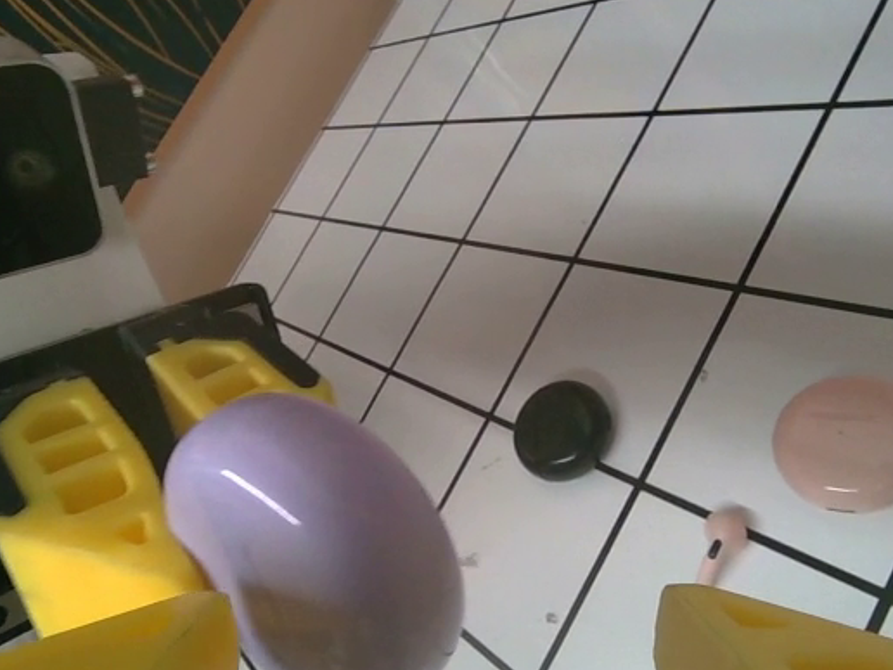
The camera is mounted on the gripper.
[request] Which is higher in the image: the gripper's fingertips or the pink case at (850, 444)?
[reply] the pink case at (850, 444)
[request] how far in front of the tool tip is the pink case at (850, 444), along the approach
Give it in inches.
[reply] 5.1
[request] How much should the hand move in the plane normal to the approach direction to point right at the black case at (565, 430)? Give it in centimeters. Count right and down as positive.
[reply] 5.9, 9.3
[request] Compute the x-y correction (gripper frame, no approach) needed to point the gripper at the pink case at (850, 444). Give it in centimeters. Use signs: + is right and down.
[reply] 14.2, 5.3
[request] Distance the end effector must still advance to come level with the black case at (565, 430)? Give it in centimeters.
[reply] 20.4
